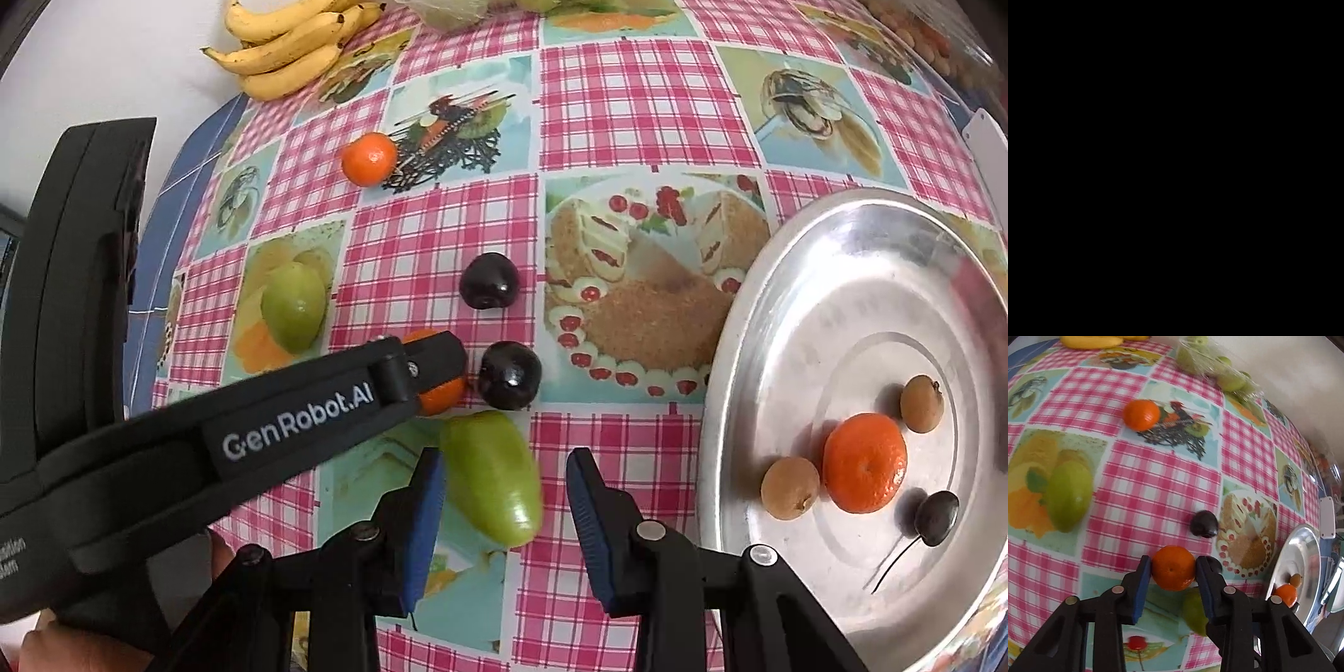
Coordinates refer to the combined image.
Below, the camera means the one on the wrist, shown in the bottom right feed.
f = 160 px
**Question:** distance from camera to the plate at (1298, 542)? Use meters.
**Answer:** 0.222 meters

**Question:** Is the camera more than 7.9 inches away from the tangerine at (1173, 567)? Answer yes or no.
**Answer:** No

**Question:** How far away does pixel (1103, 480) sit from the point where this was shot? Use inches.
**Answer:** 5.2 inches

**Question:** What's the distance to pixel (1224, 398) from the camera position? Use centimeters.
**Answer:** 22.4 centimeters

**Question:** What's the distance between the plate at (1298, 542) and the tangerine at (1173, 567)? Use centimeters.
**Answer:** 25.6 centimeters

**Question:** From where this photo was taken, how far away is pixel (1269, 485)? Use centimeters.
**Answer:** 21.8 centimeters

